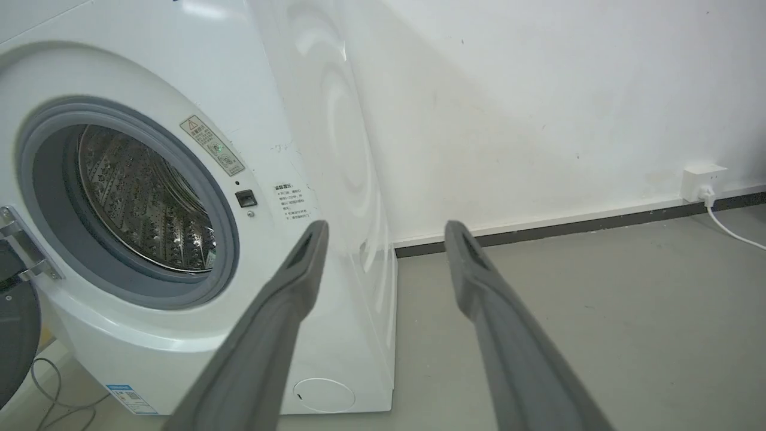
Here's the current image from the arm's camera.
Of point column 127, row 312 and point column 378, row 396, point column 378, row 396 is lower.
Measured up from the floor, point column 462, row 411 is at 0 mm.
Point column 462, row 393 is 0 mm above the floor.
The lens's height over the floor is 593 mm.
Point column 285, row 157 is 528 mm above the floor.
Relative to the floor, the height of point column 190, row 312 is 305 mm.
